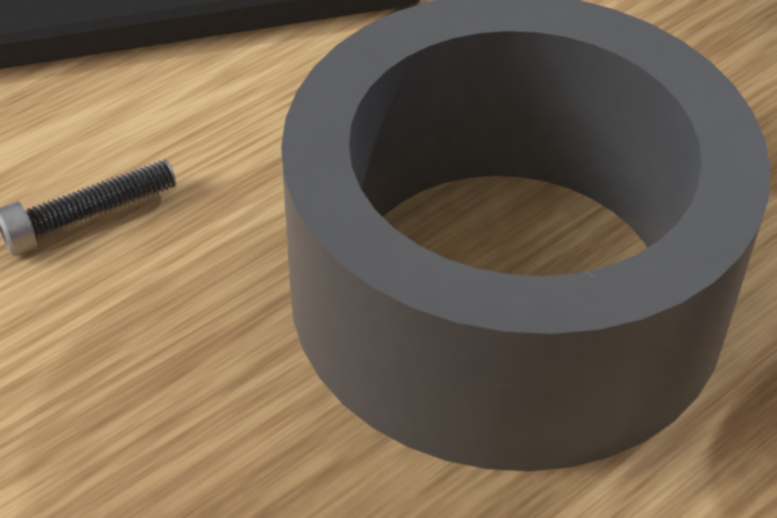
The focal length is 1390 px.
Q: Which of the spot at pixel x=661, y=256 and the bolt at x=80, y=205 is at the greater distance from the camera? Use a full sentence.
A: In this photo, of the spot at pixel x=661, y=256 and the bolt at x=80, y=205, the more distant one is the bolt at x=80, y=205.
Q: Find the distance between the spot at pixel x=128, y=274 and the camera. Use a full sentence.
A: The spot at pixel x=128, y=274 appears at a camera distance of 337 mm.
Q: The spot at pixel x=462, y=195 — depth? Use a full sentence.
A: The estimated depth of the spot at pixel x=462, y=195 from the camera is 356 mm.
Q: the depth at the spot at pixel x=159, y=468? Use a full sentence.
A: Relative to the camera, the spot at pixel x=159, y=468 sits at a depth of 300 mm.
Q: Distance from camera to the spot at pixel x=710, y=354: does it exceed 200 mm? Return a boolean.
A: True
